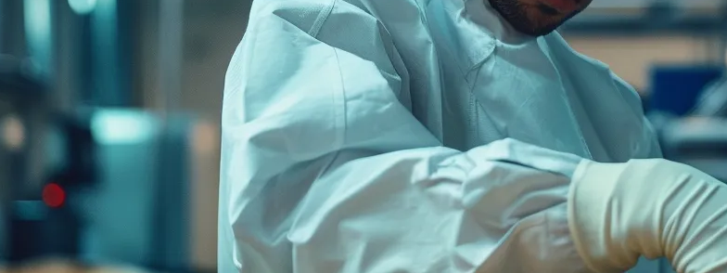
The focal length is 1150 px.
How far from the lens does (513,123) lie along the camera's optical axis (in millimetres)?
1132

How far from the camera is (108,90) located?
5.92 m

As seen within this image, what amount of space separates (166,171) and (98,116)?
1.55ft

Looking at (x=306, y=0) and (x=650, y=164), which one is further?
(x=306, y=0)

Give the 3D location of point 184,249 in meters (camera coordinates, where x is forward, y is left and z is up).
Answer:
(6.11, 0.90, -0.57)

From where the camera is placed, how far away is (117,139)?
5.16 m

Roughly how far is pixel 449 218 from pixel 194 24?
7206mm

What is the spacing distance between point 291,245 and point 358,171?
0.26ft

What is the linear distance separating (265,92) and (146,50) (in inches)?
275

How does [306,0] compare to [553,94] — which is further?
[553,94]

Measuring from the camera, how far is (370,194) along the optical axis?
83 centimetres

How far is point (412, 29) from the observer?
42.4 inches

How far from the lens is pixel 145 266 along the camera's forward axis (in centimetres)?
538

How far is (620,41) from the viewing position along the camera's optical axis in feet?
25.7

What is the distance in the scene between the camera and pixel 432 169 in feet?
2.68

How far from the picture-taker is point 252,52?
0.94 metres

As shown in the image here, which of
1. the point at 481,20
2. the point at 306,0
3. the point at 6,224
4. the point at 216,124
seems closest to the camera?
the point at 306,0

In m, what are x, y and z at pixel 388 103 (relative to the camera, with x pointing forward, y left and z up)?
(0.88, -0.02, 0.02)

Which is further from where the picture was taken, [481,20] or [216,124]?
[216,124]

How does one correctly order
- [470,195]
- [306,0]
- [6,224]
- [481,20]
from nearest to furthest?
1. [470,195]
2. [306,0]
3. [481,20]
4. [6,224]

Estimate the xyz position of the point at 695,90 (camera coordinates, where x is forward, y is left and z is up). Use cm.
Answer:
(433, -128, 18)

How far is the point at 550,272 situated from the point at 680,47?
7.37m

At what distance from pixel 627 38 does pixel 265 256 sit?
23.3 ft
